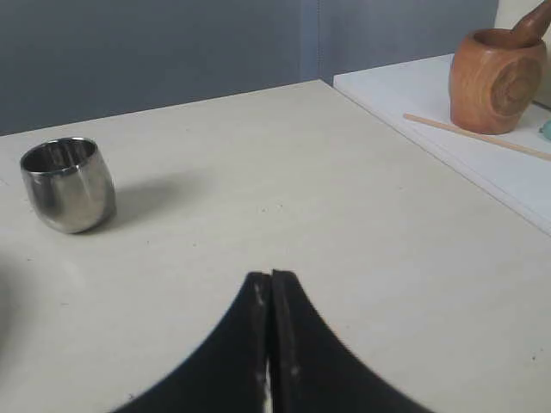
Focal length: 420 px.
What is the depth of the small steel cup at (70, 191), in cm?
41.1
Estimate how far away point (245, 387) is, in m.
0.07
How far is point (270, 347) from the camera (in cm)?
9.6
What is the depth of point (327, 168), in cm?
50.0
